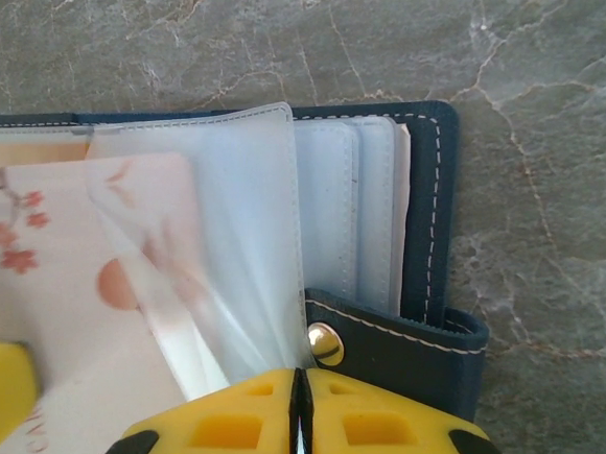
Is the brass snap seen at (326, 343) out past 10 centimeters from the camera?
Nope.

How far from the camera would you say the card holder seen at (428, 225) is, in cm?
It's about 8.1 centimeters away.

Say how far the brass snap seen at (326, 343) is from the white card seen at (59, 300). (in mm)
Best guess: 89 millimeters.

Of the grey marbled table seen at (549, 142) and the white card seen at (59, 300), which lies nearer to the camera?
The grey marbled table, I think.

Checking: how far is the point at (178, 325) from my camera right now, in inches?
Looks like 4.0 inches.

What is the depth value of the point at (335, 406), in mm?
70 millimeters or so.

